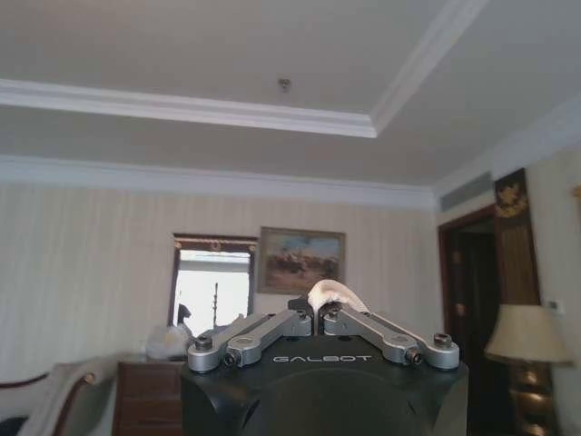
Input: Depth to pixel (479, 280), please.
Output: Approx. 3.33 metres.
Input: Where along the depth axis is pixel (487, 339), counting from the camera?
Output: Approx. 3.16 metres.
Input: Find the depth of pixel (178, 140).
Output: Approx. 2.75 metres.
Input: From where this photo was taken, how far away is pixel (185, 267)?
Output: Approx. 3.13 metres.
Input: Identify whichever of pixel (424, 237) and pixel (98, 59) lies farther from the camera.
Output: Pixel (424, 237).
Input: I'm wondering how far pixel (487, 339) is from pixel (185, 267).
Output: Approx. 2.75 metres.
